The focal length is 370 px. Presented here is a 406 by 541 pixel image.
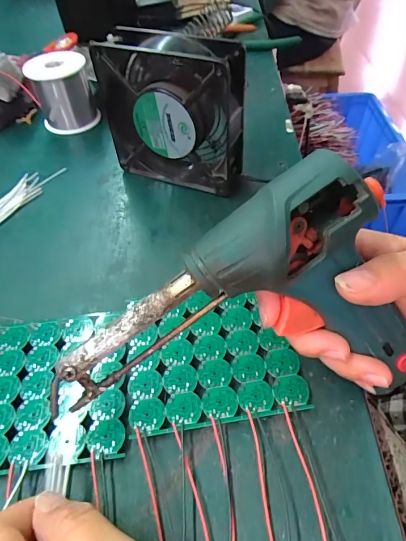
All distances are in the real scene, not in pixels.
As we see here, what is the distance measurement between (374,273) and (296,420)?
10.1cm

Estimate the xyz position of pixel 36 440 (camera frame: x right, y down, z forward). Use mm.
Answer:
(-94, 96, 210)

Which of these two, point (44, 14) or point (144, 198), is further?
point (44, 14)

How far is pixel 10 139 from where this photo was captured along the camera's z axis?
1.438ft

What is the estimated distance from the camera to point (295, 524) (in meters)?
0.188

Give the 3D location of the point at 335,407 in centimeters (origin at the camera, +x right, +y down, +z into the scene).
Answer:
(7.9, 8.2, 22.3)

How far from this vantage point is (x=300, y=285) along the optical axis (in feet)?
0.589

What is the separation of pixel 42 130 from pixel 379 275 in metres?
0.428

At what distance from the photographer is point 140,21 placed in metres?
0.631

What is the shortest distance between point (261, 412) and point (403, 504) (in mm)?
119

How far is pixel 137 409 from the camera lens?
0.719 feet

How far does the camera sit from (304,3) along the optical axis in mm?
1068

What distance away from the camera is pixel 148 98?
0.306 m

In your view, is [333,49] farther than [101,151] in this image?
Yes

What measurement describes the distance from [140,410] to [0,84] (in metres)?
0.406

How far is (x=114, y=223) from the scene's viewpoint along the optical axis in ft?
1.095

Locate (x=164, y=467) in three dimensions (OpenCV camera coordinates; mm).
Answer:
(-21, 109, 205)

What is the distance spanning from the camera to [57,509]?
159 mm

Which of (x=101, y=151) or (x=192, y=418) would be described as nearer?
(x=192, y=418)

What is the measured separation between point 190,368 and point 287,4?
1.222m

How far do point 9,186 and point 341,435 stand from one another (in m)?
0.369

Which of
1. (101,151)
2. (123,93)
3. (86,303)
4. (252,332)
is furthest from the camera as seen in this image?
(101,151)

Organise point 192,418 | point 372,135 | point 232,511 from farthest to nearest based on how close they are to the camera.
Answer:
point 372,135 → point 192,418 → point 232,511
